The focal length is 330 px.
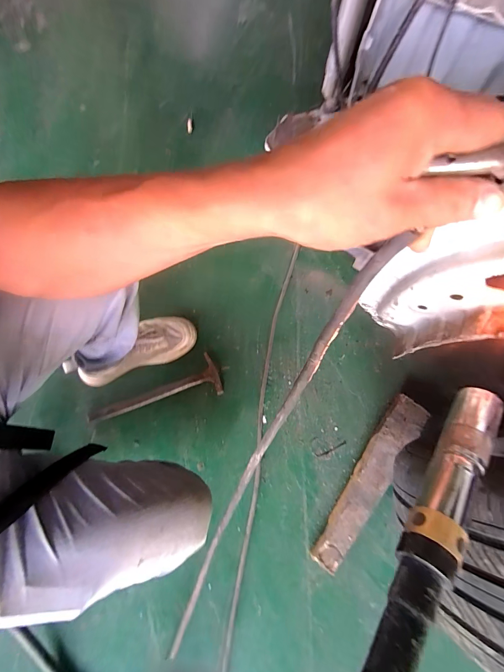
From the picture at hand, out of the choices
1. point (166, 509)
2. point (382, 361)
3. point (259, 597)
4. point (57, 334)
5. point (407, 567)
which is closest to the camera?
point (407, 567)

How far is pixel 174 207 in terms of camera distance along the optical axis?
0.624ft

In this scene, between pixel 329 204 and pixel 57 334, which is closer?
pixel 329 204

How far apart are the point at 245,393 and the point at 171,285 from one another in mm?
323

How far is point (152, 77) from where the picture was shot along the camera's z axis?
3.595 ft

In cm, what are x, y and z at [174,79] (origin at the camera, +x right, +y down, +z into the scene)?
(-26.2, -85.9, 111.2)

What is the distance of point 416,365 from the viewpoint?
773mm

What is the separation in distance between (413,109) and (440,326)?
184mm

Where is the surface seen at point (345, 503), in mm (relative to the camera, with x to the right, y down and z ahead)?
(188, 339, 678)

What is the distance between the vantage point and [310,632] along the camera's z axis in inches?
24.41

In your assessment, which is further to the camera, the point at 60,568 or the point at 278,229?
the point at 60,568

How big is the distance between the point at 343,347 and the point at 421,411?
212mm

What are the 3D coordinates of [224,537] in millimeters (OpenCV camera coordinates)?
(-57, 412, 674)

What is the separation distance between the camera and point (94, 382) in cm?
72.9

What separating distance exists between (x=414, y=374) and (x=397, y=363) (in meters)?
0.044

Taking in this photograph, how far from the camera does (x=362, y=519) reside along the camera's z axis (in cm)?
66.8

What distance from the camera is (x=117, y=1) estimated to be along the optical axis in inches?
43.11

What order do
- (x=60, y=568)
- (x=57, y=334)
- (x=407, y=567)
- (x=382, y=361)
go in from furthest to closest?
1. (x=382, y=361)
2. (x=60, y=568)
3. (x=57, y=334)
4. (x=407, y=567)

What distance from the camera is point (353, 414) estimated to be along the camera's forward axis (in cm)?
76.0

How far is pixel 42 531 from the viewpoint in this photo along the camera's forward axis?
1.329 ft

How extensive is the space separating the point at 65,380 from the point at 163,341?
0.241 m

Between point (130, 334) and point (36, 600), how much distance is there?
375mm

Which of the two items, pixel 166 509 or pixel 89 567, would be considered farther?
pixel 166 509
